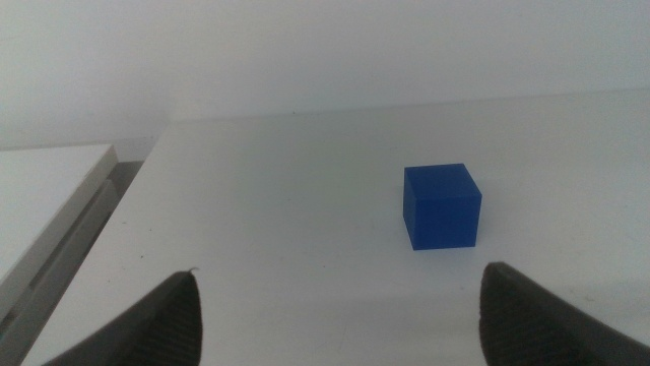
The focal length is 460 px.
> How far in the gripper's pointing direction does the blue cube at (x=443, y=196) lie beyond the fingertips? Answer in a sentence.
Projected onto the approach axis, the distance from the fingertips to the blue cube at (x=443, y=196) comes to 22.2 centimeters.
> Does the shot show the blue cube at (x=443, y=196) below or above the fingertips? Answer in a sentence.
The blue cube at (x=443, y=196) appears above the fingertips in the shot.
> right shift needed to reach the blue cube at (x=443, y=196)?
yep
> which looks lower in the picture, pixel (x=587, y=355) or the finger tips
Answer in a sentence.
In the picture, pixel (x=587, y=355) appears lower than the finger tips.
